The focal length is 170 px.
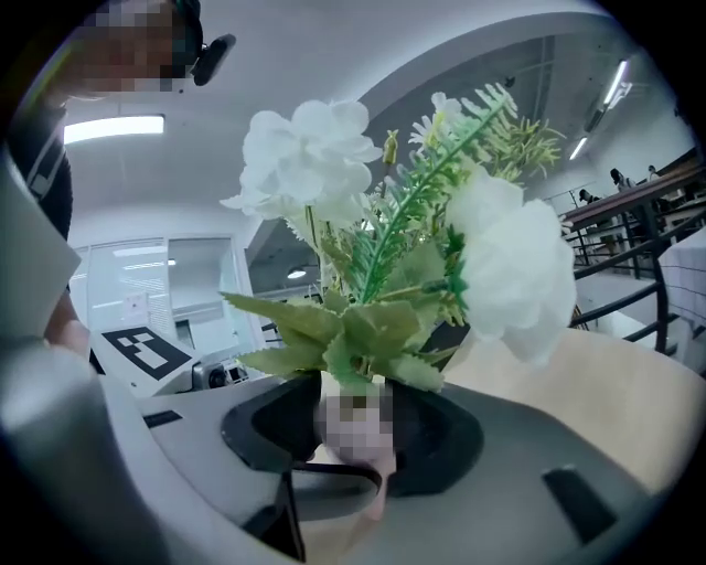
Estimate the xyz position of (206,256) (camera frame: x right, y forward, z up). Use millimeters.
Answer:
(-2076, 1884, 392)

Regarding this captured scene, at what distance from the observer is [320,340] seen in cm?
8.1

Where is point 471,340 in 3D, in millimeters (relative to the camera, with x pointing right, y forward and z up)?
(287, 347, -137)

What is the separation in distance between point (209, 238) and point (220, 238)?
0.499ft

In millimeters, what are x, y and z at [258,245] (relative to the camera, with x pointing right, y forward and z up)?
(-1337, 2120, 544)

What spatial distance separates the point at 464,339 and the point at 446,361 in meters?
0.112

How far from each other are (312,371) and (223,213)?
8.629 feet

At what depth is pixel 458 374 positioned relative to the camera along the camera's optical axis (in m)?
0.247

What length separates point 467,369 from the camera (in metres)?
0.250

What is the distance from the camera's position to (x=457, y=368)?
10.54 inches

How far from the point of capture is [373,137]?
6.761ft

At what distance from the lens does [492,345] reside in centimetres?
28.1

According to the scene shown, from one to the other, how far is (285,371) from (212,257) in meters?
2.739

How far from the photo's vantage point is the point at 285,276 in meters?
4.437

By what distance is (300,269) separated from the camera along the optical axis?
14.641ft

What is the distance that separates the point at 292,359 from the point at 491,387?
0.900 ft

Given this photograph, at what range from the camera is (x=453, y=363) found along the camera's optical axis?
28.7cm

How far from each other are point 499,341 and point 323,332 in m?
0.402

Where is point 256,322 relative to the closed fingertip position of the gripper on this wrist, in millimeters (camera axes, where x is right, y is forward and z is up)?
(-1250, 1835, -443)
